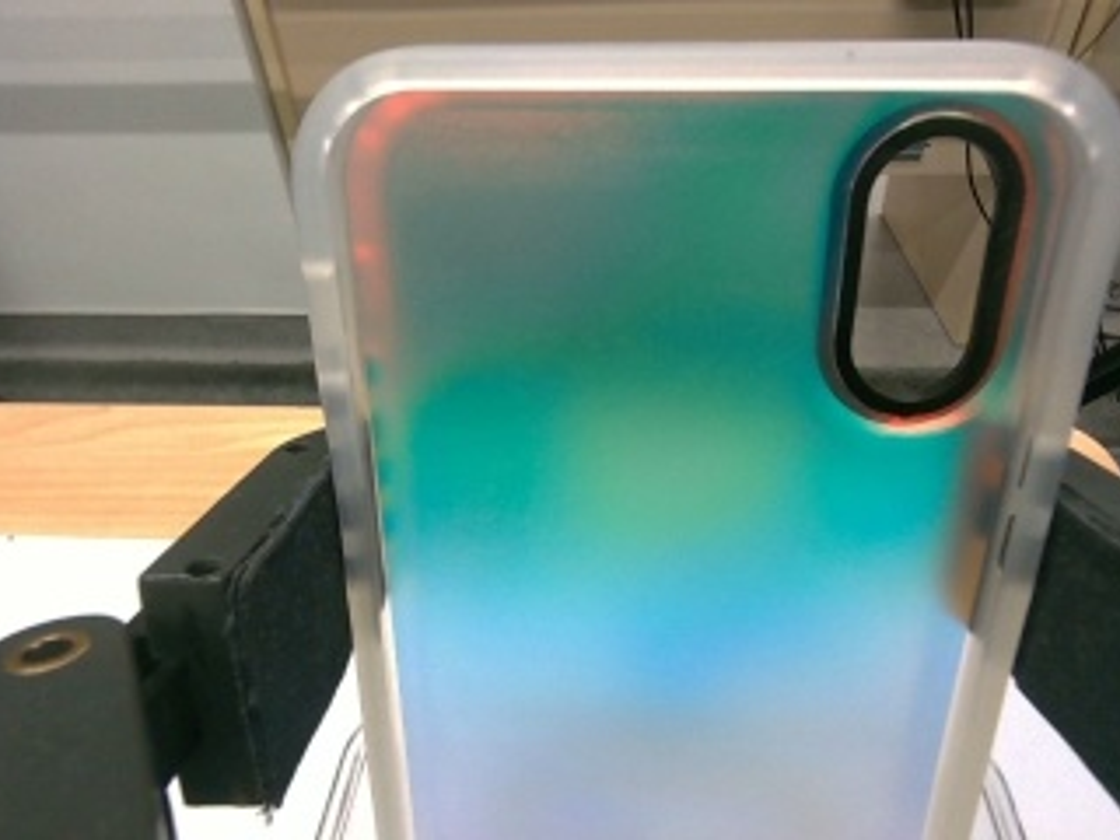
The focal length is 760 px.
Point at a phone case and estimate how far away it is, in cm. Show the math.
Position in the image: (670, 533)
Endpoints: (334, 441), (1062, 441)
Span in the image = 1062 - 334 = 728 px
True span ≈ 7.2 cm
Depth = focal length × true span / span in the image = 760 × 7.2 / 728 = 7.5 cm
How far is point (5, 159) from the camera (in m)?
1.250
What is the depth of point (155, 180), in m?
1.265
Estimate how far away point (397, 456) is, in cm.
7.7
